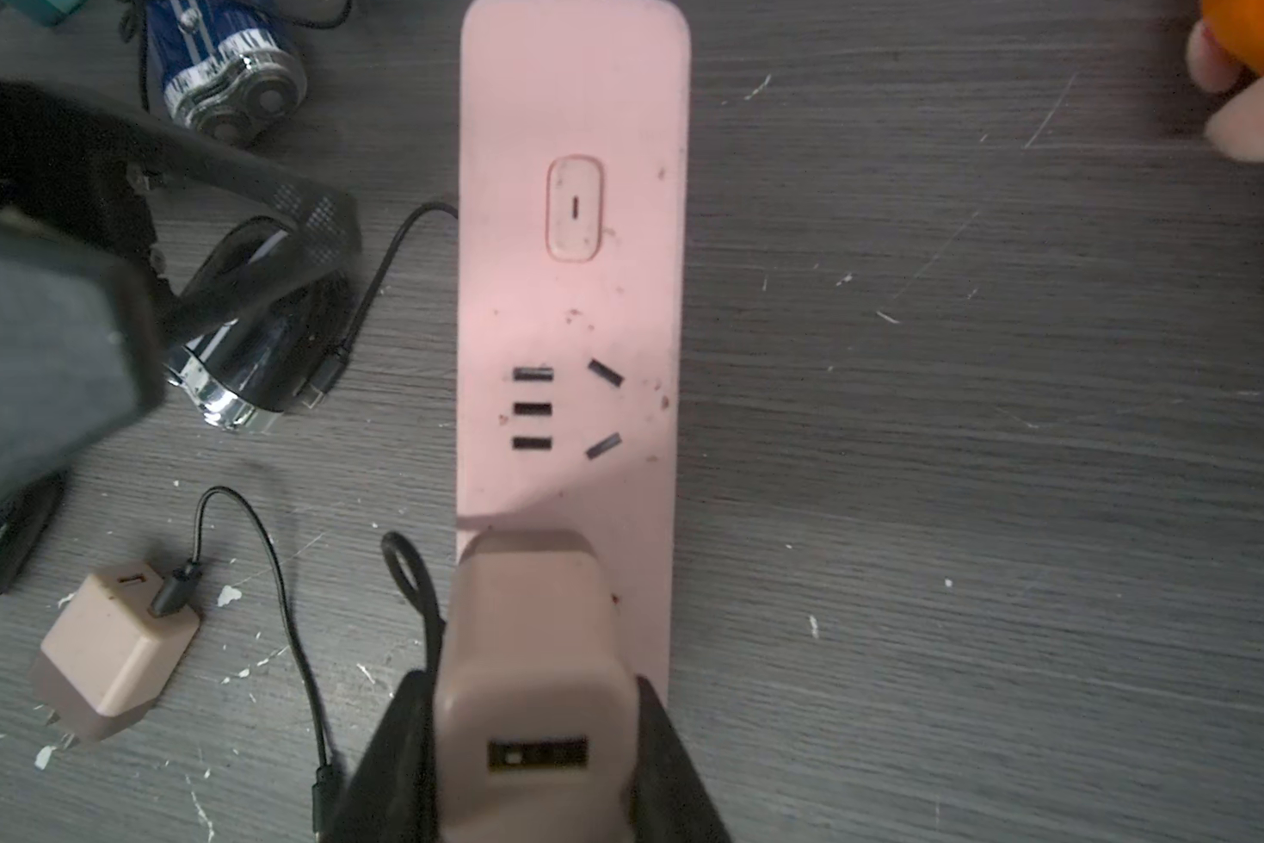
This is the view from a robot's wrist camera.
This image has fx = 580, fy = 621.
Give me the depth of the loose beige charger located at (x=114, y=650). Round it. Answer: Relative to the camera, the loose beige charger located at (x=114, y=650) sits at a depth of 0.21m.
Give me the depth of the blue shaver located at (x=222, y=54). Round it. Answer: Relative to the camera, the blue shaver located at (x=222, y=54) sits at a depth of 0.22m.
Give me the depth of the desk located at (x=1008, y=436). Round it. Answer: Relative to the camera, the desk located at (x=1008, y=436) sits at a depth of 0.18m.
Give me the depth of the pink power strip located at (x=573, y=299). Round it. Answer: Relative to the camera, the pink power strip located at (x=573, y=299) sits at a depth of 0.10m.
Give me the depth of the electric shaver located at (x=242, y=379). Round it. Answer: Relative to the camera, the electric shaver located at (x=242, y=379) sits at a depth of 0.21m.
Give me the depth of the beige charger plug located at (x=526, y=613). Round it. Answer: Relative to the camera, the beige charger plug located at (x=526, y=613) sits at a depth of 0.08m.
